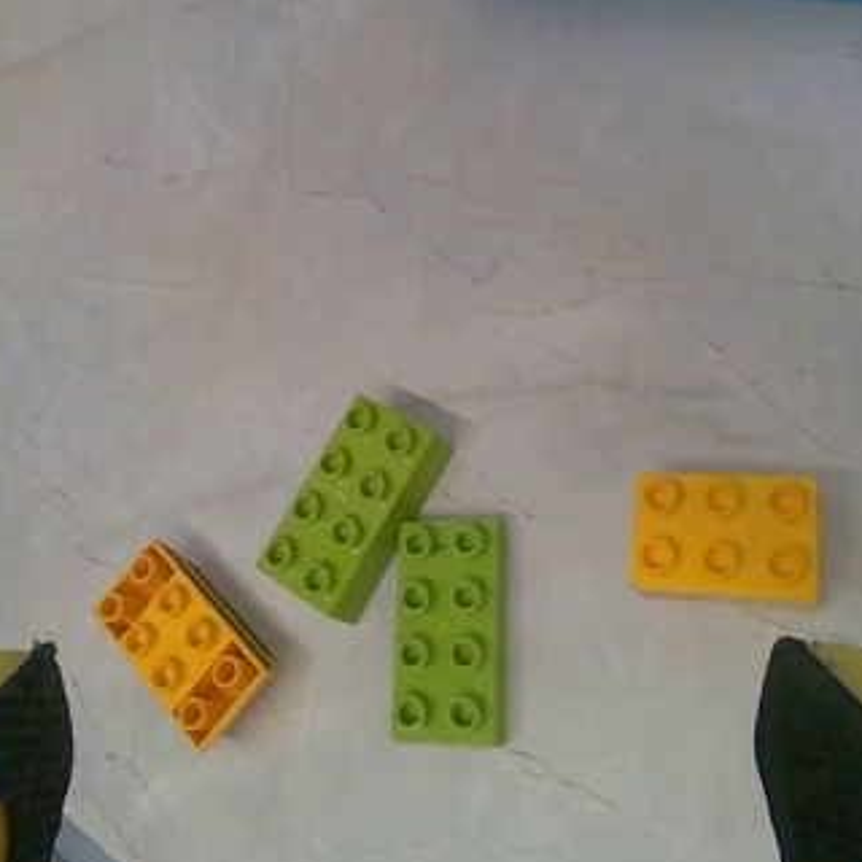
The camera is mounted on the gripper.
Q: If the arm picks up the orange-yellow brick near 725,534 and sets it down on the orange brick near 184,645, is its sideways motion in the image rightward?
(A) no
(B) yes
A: (A)
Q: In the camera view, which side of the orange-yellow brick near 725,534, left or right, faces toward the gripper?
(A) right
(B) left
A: (B)
